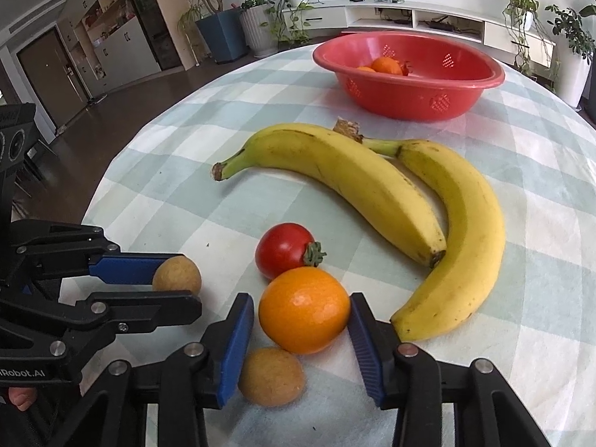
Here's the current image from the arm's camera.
Against the red colander bowl at x=444, y=67, in depth from the camera, the tomato at x=286, y=247 is closer.
Taking the kiwi at x=271, y=380 as reference, the small orange fruit at x=389, y=65 appears on the right side in the photo.
Since the tomato at x=286, y=247 won't move, the red colander bowl at x=444, y=67 must go to the left in the image to meet it.
If the robot picked up the large orange at x=305, y=306, it would carry it to the red colander bowl at x=444, y=67 by moving it to the right in the frame.
Sliding the large orange at x=305, y=306 over to the kiwi at x=271, y=380 would move it in the image in this vertical direction: down.
the depth move for the large orange at x=305, y=306 to reach the red colander bowl at x=444, y=67, relative to the camera, is farther
The way the red colander bowl at x=444, y=67 must go, vertically in the frame, to land at the tomato at x=286, y=247 is down.
